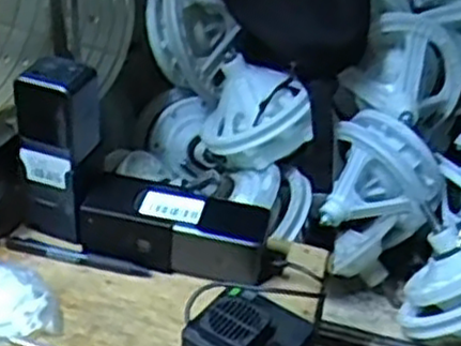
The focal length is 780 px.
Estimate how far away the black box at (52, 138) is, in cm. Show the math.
Edges: (56, 56), (64, 240)
Physical span ~ 16.0 cm
Apparent span = sqrt((64 - 56)**2 + (240 - 56)**2) = 184 px
Distance = focal length * physical span / apparent span = 780 * 16.0 / 184 = 67.8 cm
